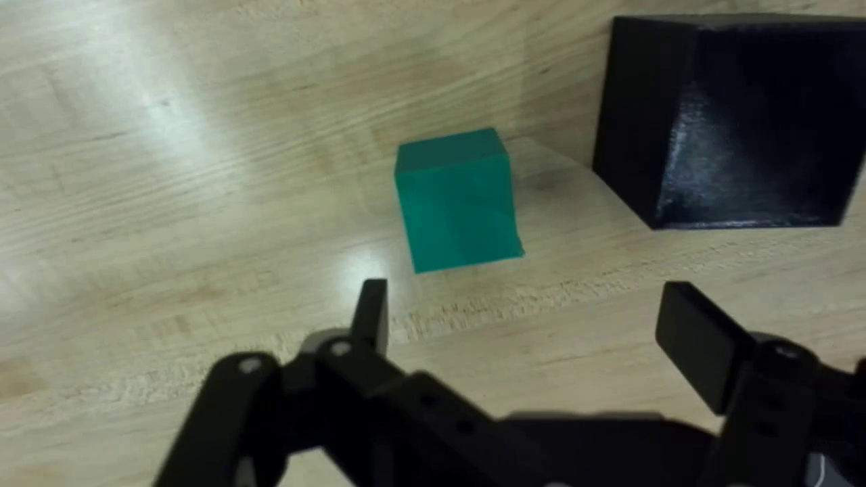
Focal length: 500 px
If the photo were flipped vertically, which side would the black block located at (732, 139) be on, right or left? Right.
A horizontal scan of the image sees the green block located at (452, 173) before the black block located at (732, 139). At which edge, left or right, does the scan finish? Right.
